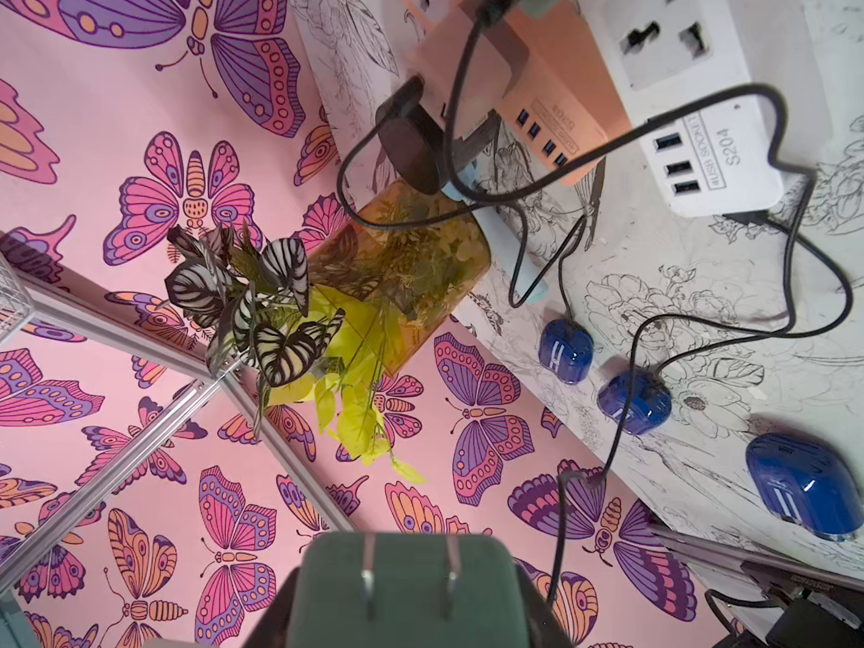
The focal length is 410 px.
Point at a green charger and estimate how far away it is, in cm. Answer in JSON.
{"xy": [409, 634], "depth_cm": 6.6}
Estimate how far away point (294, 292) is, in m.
0.352
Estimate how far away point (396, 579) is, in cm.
7.1
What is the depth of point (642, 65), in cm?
16.4
